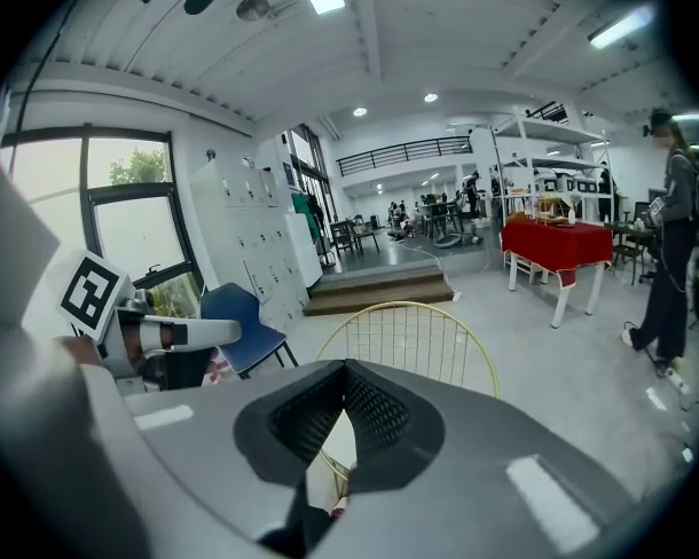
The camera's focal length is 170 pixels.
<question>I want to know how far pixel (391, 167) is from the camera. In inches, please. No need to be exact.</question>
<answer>162 in</answer>
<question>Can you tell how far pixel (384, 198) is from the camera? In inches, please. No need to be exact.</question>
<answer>182 in</answer>
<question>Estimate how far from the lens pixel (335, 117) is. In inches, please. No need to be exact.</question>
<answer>145 in</answer>
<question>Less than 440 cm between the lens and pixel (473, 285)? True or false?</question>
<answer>true</answer>
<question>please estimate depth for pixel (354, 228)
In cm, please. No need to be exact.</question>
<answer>336 cm</answer>
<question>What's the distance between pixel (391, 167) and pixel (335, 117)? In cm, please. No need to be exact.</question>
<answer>212 cm</answer>
